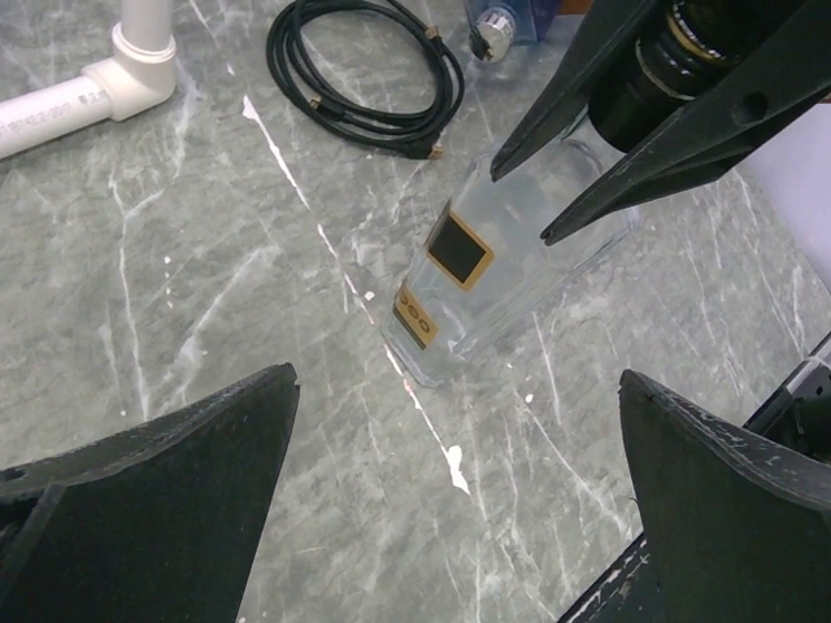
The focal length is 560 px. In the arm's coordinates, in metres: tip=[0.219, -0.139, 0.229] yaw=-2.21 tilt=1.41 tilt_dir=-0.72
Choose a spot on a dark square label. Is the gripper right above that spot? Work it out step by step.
Dark square label: pixel (458, 248)
Where the gripper would land: (287, 506)
Gap right in the picture ≈ 0.034 m
Gap up in the picture ≈ 0.100 m
Picture right, in the arm's axes = (cos(yaw), sin(yaw)) = (cos(-2.21), sin(-2.21)) = (-0.597, -0.803)
Picture up, in the arm's axes = (-sin(yaw), cos(yaw)) = (0.803, -0.597)
Move = gap right * picture right + gap up * picture up = 0.034 * (-0.597, -0.803) + 0.100 * (0.803, -0.597) = (0.060, -0.087) m
Goal = tip + move = (0.219, -0.139) + (0.060, -0.087) = (0.279, -0.226) m
Distance to move = sqrt(0.060^2 + (-0.087)^2) = 0.106 m
Lined up (within 0.02 m)? 0.106 >= 0.02, so no
